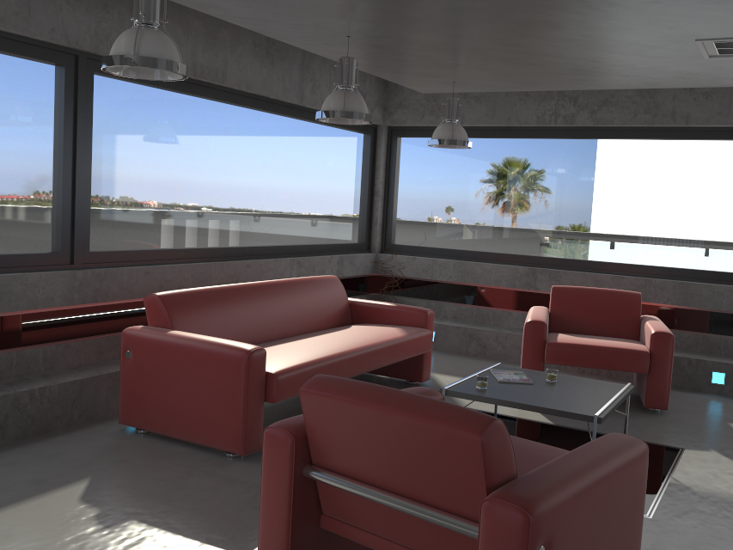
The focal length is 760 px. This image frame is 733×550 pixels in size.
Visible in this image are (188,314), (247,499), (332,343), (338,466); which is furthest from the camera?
(332,343)

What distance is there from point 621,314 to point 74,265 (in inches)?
180

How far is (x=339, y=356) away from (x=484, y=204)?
3.91m

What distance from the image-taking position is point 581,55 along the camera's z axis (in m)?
5.23

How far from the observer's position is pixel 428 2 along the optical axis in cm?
411

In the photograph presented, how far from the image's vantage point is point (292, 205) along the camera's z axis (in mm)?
7663

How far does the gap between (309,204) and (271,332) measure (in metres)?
2.46

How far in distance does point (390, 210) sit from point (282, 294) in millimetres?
3282

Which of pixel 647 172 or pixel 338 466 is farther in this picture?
pixel 647 172

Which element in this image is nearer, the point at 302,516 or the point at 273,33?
the point at 302,516

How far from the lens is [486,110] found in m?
8.22

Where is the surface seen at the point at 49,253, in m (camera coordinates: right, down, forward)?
(-2.14, -0.15, 5.17)

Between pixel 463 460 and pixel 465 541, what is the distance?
330 millimetres

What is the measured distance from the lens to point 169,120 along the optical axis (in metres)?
6.08

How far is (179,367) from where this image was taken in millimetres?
4612

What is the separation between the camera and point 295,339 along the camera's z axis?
5.67 metres

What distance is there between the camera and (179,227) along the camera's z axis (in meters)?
6.29

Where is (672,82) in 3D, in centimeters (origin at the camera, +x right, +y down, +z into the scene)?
(243, -153, 602)

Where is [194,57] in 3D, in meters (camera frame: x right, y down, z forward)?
(-1.36, -1.73, 6.05)

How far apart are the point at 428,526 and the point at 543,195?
601 centimetres

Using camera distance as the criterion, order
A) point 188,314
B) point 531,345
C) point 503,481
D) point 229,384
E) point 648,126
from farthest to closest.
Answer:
1. point 648,126
2. point 531,345
3. point 188,314
4. point 229,384
5. point 503,481

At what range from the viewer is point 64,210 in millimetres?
5236

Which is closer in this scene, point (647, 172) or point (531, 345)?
point (531, 345)
